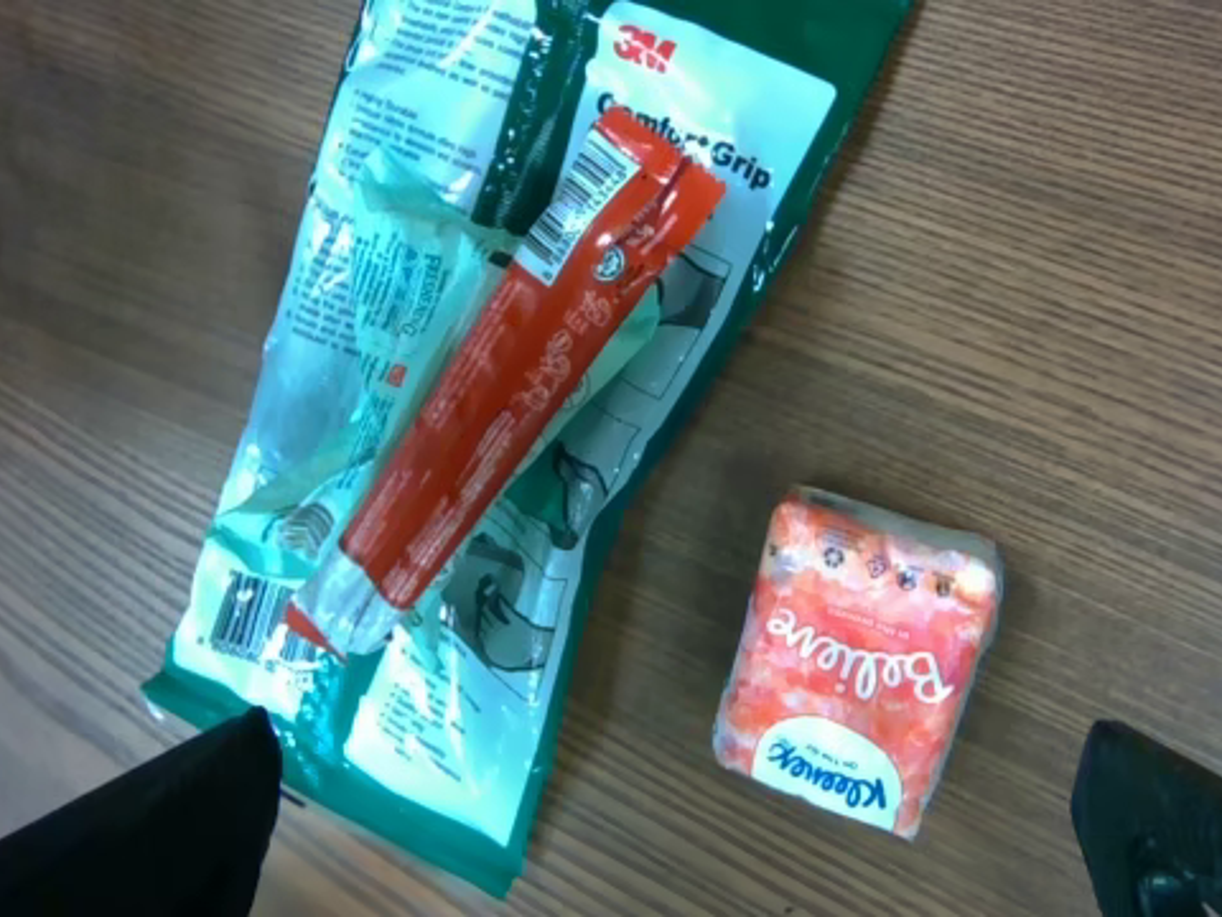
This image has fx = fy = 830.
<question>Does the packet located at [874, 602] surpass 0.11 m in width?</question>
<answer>No.</answer>
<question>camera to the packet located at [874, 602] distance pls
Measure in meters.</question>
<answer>Maybe 0.190 m.</answer>
